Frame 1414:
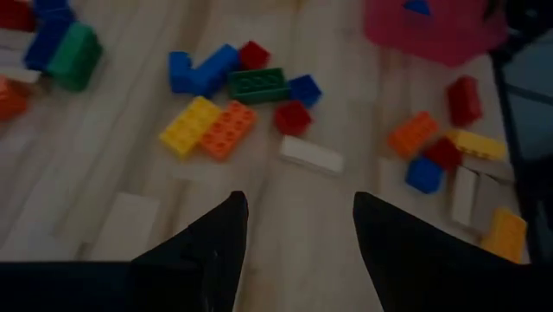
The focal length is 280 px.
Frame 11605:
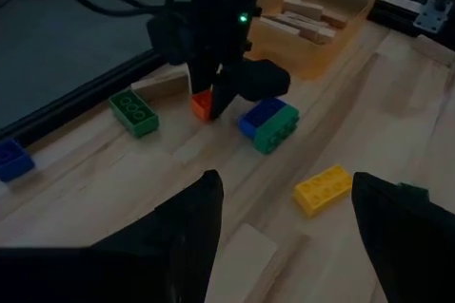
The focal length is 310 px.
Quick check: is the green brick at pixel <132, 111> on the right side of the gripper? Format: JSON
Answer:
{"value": false}
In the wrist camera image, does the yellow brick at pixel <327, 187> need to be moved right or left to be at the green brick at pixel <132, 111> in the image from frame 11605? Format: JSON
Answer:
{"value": "left"}
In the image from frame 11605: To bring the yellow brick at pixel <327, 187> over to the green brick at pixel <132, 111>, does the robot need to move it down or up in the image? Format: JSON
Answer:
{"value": "up"}
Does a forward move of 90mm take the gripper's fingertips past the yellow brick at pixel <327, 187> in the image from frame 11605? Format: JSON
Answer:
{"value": false}
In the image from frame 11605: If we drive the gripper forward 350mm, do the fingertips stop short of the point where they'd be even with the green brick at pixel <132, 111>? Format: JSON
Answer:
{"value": false}
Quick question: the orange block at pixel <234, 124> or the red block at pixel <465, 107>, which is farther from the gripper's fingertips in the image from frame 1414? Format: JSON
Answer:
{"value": "red block"}
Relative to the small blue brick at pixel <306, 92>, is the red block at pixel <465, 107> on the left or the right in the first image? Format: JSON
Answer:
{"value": "right"}
